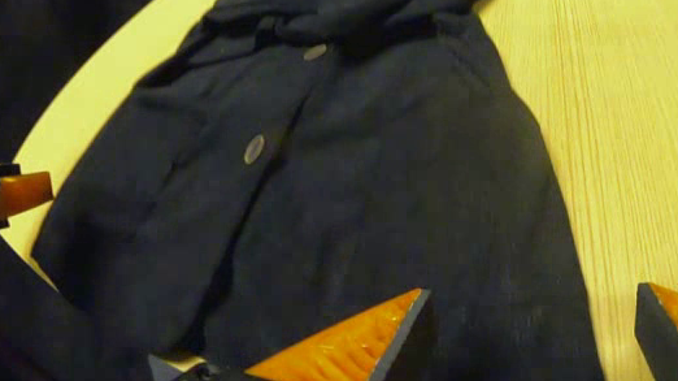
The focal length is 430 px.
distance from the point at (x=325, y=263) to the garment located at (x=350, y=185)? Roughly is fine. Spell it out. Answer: six centimetres
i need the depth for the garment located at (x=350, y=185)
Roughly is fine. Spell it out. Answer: twenty-five centimetres
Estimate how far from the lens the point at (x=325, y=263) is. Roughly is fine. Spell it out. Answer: twenty-two centimetres
